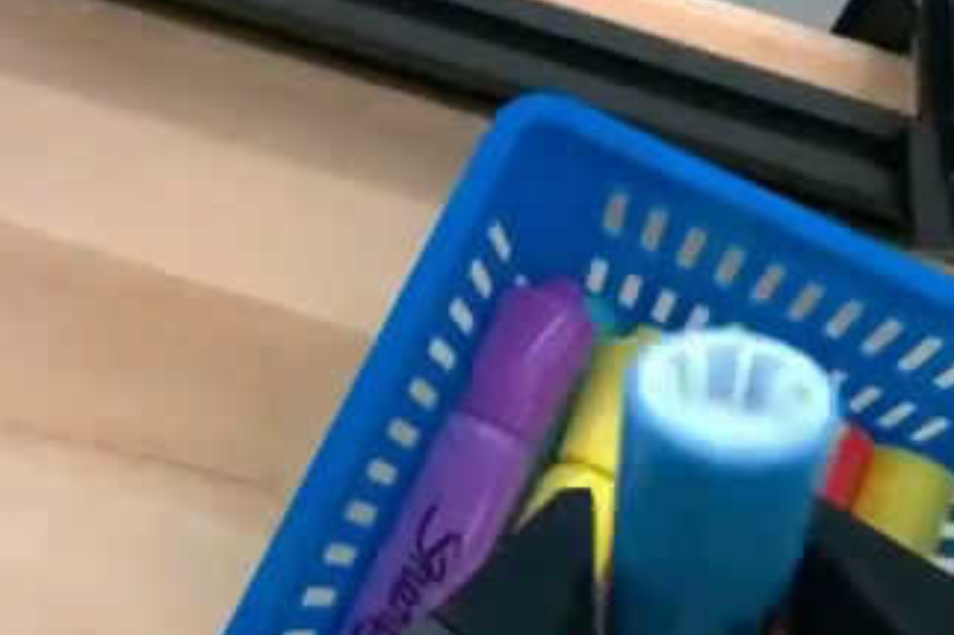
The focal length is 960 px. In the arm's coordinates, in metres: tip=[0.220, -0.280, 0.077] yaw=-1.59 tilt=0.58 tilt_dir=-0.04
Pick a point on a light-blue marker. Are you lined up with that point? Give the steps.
Light-blue marker: pixel (686, 621)
Where the gripper would land: (702, 536)
Error right in the image ≈ -0.005 m
Error up in the image ≈ -0.009 m
Image right, in the arm's axes = (cos(yaw), sin(yaw)) = (cos(-1.59), sin(-1.59)) = (-0.019, -1.000)
Image up, in the arm's axes = (-sin(yaw), cos(yaw)) = (1.000, -0.019)
Move = error right · image right + error up · image up = -0.005 · (-0.019, -1.000) + (-0.009) · (1.000, -0.019) = (-0.009, 0.005) m
Goal = tip + move = (0.220, -0.280) + (-0.009, 0.005) = (0.211, -0.275) m
Distance to move = √((-0.009)² + 0.005²) = 0.010 m
Lined up (within 0.02 m)? 0.010 < 0.02, so yes
